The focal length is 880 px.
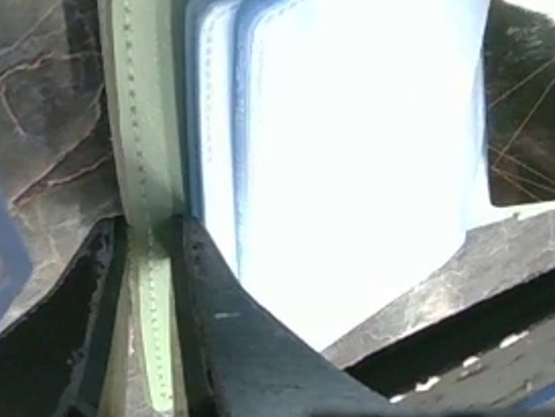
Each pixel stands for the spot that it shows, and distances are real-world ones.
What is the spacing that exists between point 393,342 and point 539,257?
4.9 centimetres

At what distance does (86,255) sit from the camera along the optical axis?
0.122 meters

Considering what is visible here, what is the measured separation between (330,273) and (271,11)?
0.066 metres

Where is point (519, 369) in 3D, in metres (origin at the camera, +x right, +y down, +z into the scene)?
(0.082, 0.055, 0.324)

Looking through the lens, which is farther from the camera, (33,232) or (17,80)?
(33,232)

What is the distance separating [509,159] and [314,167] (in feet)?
0.174

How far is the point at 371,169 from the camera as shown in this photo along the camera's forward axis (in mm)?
163

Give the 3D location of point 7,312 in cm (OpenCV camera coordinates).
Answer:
(-5.0, 1.9, 16.1)

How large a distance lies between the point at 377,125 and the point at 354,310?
4.8 centimetres

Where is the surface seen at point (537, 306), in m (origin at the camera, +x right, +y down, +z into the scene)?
(0.081, 0.030, 0.297)

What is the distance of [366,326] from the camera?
0.793 feet

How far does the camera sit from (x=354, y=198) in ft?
0.541

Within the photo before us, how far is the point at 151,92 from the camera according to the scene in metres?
0.127

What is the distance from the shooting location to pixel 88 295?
0.344ft

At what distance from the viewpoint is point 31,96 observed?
0.417 ft

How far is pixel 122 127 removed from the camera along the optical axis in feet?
0.420

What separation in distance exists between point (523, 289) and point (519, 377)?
0.176ft

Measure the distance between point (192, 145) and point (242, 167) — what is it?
0.010m

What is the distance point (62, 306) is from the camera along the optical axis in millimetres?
102
